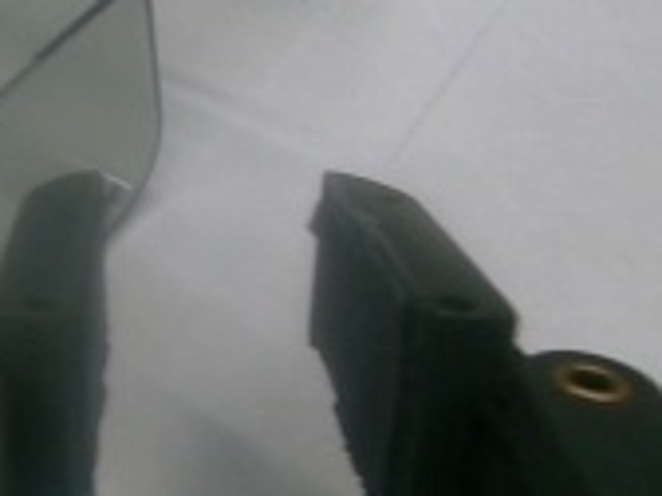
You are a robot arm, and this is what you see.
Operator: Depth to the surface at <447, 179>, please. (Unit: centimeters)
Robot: About 15.8 cm from the camera.
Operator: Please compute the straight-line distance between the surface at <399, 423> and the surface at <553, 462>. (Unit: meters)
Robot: The distance is about 0.016 m.
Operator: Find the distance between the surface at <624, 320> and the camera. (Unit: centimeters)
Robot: I'd say 14.2 cm.
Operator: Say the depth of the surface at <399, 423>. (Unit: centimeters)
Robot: The camera is 7.9 cm from the surface at <399, 423>.
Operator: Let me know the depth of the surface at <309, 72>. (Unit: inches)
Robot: That's 6.9 in.
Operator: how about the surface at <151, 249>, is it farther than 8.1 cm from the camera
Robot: Yes
